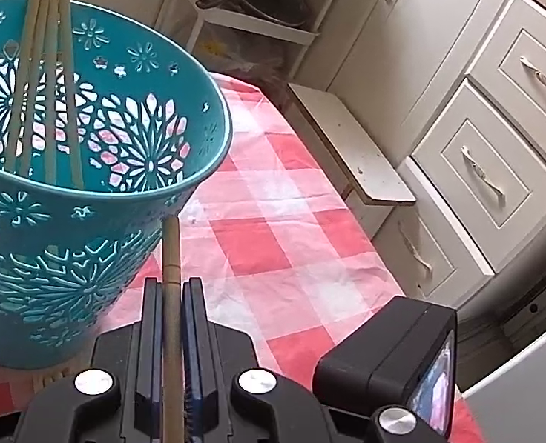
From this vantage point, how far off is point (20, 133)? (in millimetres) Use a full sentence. The range from the camera to point (20, 133) is 179 millimetres.
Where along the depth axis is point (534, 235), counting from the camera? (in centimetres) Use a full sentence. Along the camera's viewing axis, point (534, 235) is 74.8 centimetres out.
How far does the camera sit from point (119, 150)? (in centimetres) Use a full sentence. Point (119, 150) has a depth from the camera of 21.5 centimetres.
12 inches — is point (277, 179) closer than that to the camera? No.
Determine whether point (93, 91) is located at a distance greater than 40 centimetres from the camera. No.
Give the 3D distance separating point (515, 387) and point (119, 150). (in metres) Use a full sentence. In the real scene, point (515, 387) and point (119, 150) are separated by 0.705 metres, point to point.
